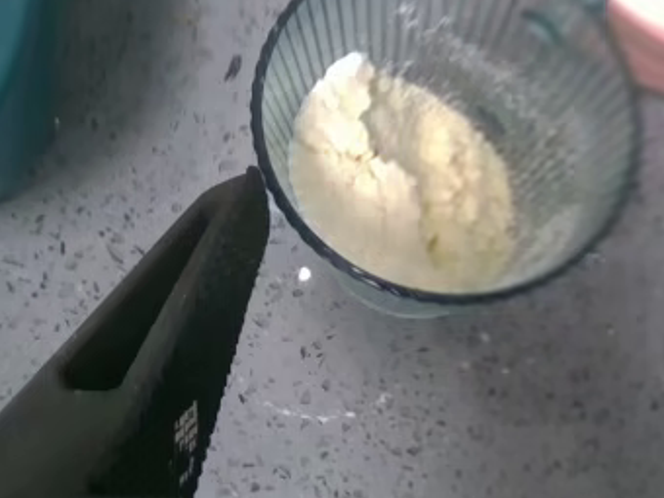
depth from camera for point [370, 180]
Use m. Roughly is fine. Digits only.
0.16
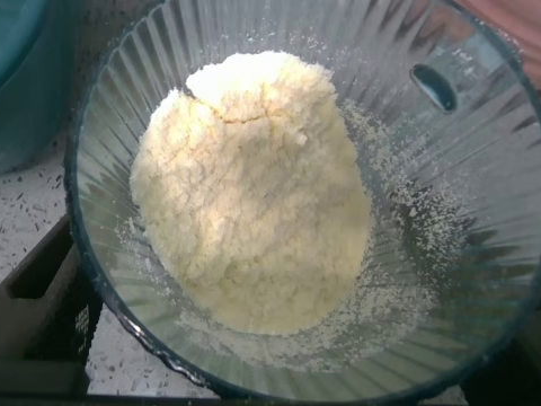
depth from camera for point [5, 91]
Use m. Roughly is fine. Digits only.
0.09
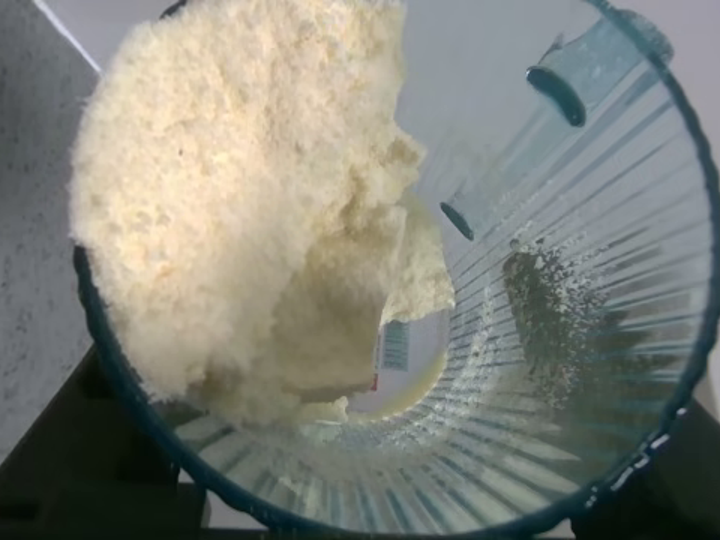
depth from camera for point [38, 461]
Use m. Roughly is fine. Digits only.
0.06
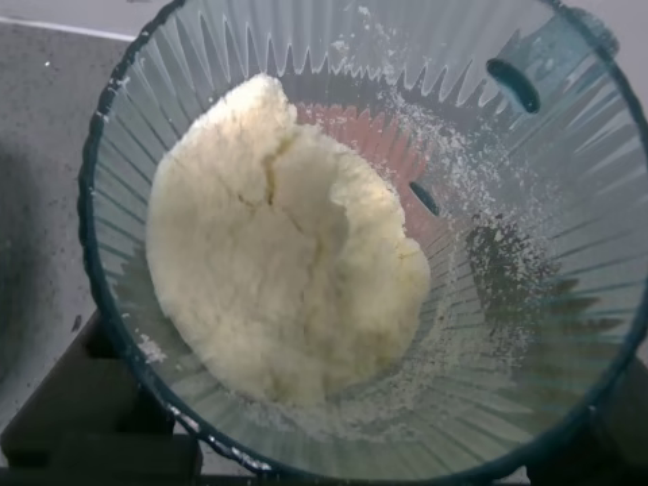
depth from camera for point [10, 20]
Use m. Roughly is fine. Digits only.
0.36
